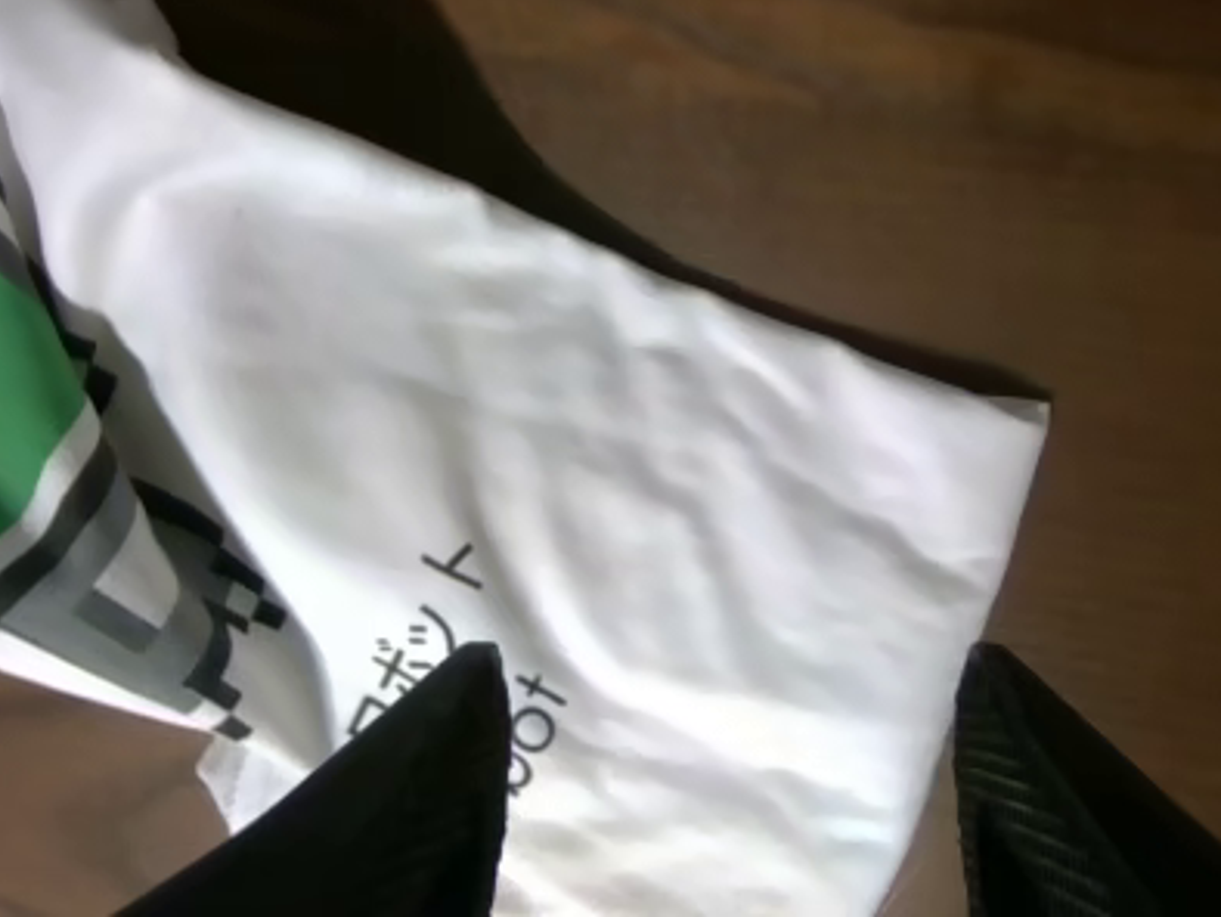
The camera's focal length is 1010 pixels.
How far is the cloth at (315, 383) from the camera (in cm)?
21.8
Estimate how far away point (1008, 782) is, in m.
0.078
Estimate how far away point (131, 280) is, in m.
0.225
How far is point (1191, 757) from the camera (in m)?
0.243
